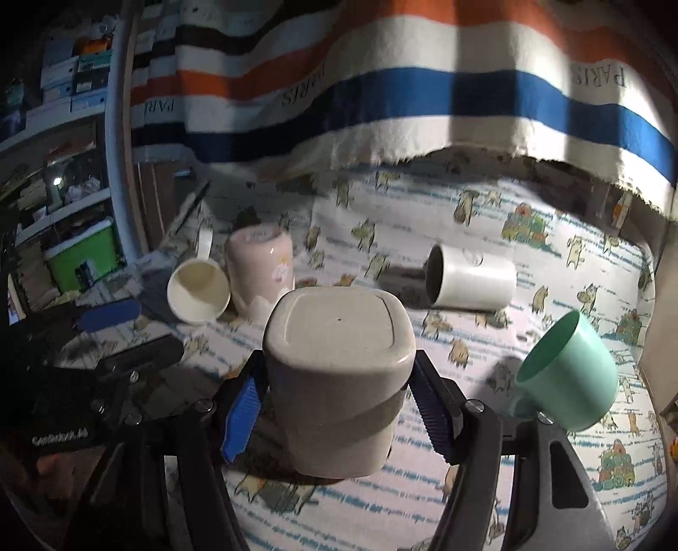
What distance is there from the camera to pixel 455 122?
0.267m

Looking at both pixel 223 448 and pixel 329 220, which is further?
pixel 329 220

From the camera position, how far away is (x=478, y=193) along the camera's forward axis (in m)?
0.322

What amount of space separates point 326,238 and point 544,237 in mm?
359

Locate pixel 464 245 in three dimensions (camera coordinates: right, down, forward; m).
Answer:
(0.188, -0.062, 0.359)

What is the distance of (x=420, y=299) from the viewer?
347 millimetres

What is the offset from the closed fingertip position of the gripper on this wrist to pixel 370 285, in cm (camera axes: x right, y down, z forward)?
(4.5, -3.7, 24.8)

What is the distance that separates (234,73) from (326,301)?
0.528 metres

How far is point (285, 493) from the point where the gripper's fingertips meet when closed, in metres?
0.114

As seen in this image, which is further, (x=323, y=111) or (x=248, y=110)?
(x=248, y=110)

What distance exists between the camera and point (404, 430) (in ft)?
0.599

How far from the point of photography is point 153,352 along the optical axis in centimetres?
11.2

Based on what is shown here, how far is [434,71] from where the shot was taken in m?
0.218

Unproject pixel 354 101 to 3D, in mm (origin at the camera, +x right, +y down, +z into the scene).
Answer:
(18, -211, 244)

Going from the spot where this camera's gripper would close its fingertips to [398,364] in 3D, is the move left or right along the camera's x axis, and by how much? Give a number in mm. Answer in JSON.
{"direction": "right", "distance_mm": 21}

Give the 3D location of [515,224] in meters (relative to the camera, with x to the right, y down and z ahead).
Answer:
(0.258, -0.090, 0.312)

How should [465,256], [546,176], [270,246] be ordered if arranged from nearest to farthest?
[270,246], [465,256], [546,176]

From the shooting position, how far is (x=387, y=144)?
260 millimetres

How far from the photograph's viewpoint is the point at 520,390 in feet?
0.581

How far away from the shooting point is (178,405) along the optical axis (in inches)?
7.38

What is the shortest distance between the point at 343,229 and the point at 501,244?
0.837 ft

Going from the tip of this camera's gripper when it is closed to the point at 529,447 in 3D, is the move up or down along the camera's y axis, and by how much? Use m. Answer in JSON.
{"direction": "down", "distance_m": 0.017}

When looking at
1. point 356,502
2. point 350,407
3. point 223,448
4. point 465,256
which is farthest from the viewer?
point 465,256

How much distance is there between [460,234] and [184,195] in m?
0.665

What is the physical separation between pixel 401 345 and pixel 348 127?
10.51 inches

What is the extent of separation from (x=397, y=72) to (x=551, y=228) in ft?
0.990

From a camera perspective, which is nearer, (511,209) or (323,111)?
(323,111)
